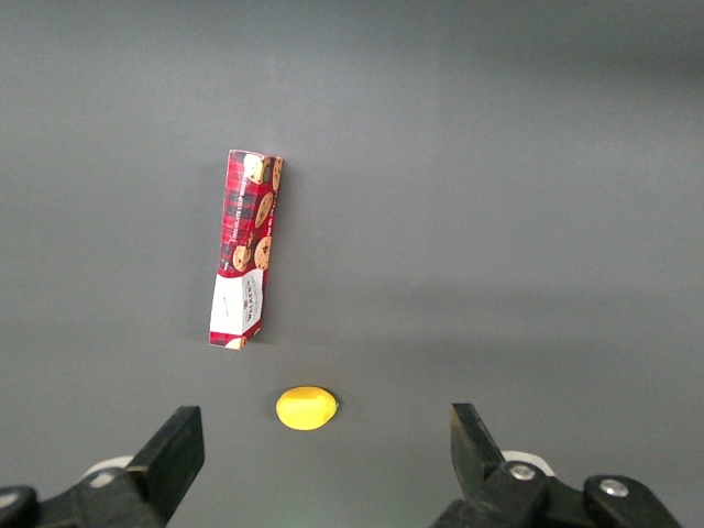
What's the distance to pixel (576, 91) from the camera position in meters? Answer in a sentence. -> I'd say 0.524 metres.
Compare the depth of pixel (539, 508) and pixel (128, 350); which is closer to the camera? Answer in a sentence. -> That's pixel (539, 508).
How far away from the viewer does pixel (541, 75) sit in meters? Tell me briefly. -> Looks like 0.518 metres.
